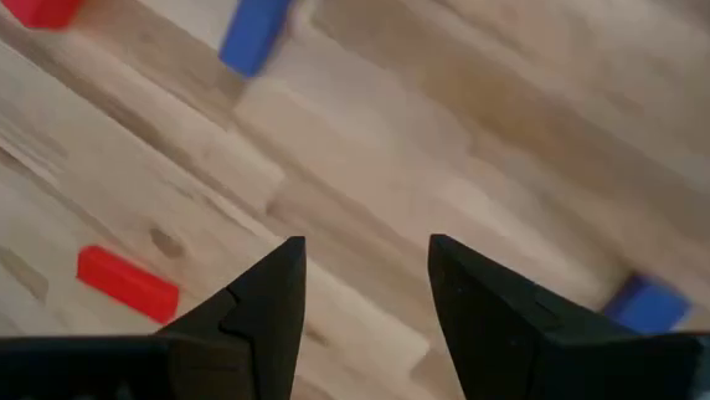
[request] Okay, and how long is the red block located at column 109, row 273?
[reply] approx. 9.3cm
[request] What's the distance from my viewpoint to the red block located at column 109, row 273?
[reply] approx. 32.3cm
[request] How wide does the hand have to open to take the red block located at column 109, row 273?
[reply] approx. 3.1cm
